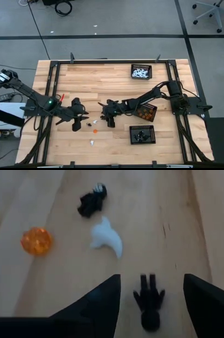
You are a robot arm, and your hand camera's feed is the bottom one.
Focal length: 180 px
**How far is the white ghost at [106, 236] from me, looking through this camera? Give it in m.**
Around 0.146 meters.

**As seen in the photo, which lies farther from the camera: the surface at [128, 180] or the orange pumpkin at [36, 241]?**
The surface at [128, 180].

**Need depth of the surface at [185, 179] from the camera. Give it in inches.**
Around 6.8 inches.

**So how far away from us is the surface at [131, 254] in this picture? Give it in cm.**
Around 14.2 centimeters.

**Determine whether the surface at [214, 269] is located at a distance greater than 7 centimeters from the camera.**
Yes.

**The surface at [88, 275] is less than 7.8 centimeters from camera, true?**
No.

